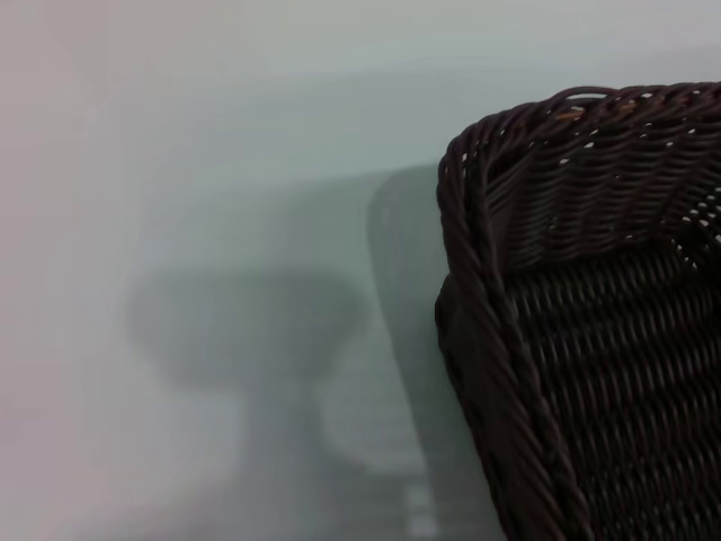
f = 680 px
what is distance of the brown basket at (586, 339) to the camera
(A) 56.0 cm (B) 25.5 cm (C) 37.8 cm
(C)
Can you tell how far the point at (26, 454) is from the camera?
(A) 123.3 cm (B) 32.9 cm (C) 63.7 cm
(B)
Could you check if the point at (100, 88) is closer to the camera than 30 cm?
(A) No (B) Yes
(A)
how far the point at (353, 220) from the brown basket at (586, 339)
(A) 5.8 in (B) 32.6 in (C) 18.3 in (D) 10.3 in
(A)
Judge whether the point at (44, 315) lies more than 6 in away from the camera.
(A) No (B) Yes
(B)
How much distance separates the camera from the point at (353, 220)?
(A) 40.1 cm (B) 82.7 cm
(A)
